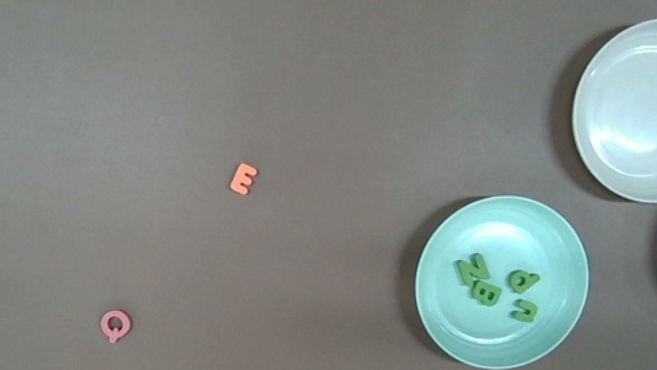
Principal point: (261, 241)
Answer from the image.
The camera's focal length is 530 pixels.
**What is the 3D position of the orange letter relative to the camera, given as x, y, z in mm with axes x right, y up, z backward?**
-16, 77, -596

